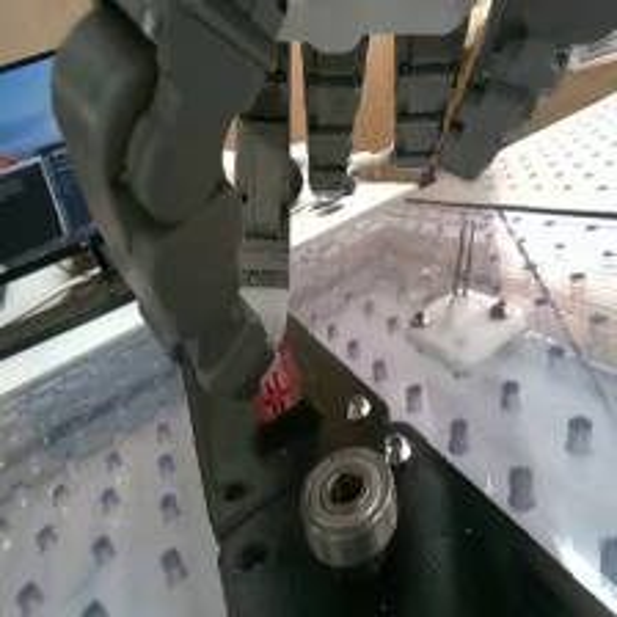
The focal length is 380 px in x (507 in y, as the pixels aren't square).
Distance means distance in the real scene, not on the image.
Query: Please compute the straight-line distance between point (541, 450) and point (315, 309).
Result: 15.7 centimetres.
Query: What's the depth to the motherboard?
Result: I can't tell, because I don't see any motherboard.
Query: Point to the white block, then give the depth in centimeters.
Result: (466, 334), 16.2 centimetres
